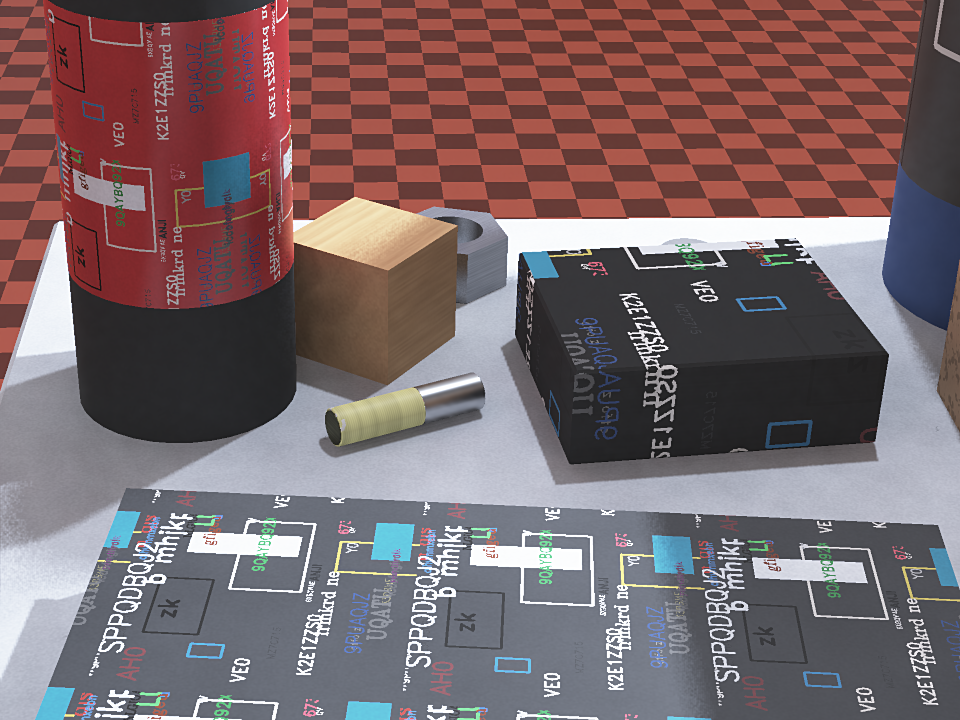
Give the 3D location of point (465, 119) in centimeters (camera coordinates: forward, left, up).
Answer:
(235.0, 1.9, 32.0)

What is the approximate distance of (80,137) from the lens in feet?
1.420

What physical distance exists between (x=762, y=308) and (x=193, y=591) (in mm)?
189

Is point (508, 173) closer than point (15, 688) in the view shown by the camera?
No

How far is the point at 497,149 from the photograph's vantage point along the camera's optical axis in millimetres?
2260

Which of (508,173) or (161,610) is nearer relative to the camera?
(161,610)

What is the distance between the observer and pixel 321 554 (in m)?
0.384

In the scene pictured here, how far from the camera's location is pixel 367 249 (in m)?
0.492

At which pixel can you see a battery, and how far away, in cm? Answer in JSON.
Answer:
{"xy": [404, 409], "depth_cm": 47.0}

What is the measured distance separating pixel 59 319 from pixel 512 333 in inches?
5.33

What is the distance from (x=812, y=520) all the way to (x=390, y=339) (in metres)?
0.142

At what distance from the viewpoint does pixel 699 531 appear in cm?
39.6

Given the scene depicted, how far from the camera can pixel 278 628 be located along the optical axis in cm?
36.1

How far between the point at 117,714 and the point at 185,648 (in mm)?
23

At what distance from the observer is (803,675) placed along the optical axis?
0.352 metres

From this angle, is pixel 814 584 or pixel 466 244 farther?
pixel 466 244

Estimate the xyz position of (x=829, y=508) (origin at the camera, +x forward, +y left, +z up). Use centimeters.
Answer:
(44.9, -8.9, -3.8)

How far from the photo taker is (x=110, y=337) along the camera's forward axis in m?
0.456
